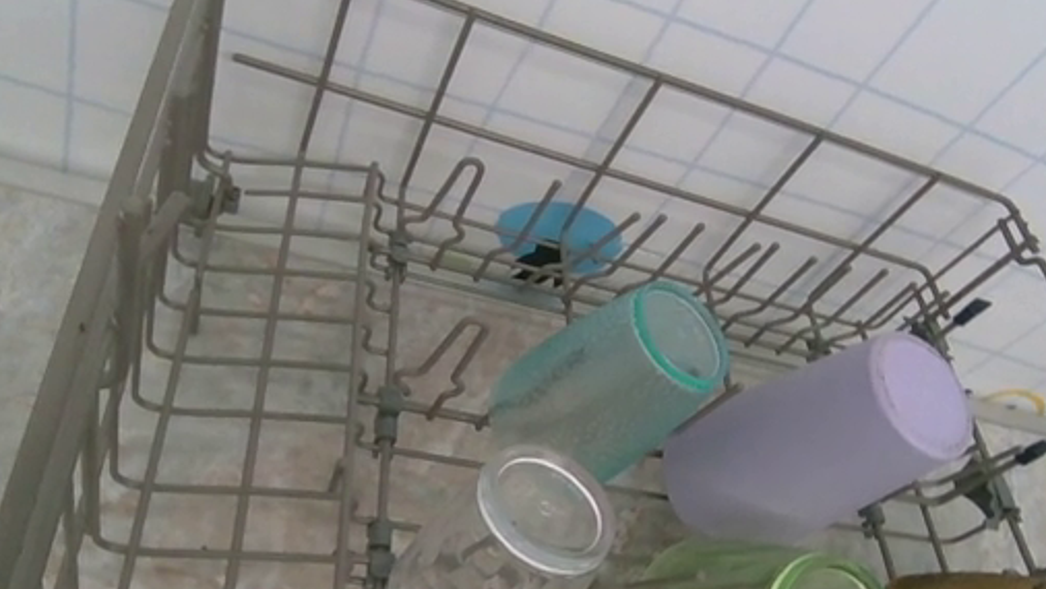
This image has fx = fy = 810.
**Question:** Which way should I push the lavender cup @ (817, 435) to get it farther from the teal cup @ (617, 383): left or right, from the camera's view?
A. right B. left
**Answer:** A. right

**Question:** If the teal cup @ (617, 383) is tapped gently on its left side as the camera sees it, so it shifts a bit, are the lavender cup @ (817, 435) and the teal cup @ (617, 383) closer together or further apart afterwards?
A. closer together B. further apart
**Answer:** A. closer together

